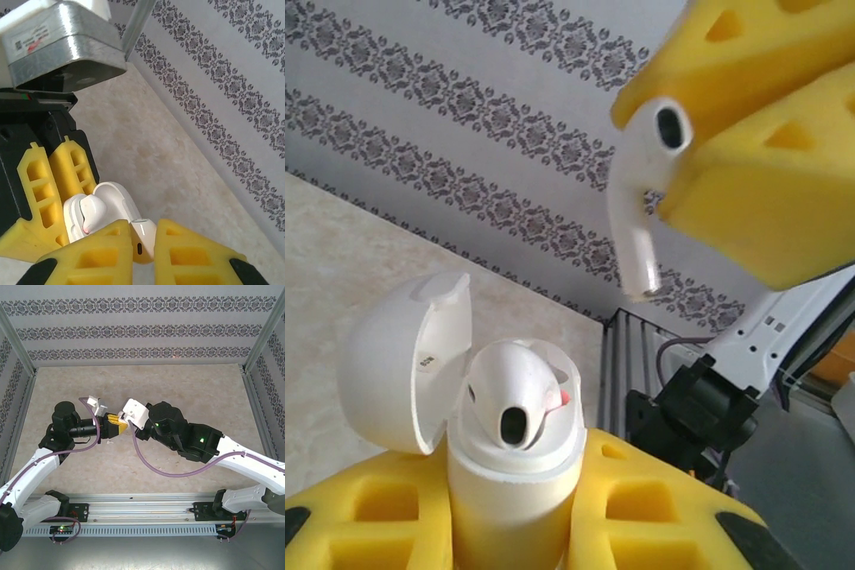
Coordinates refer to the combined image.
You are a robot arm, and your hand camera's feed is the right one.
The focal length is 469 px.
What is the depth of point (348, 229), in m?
0.682
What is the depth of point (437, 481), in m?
0.069
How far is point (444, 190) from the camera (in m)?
0.783
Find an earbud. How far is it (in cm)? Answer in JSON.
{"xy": [638, 220], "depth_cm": 7.8}
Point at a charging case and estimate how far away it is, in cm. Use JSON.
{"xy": [511, 463], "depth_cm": 6.3}
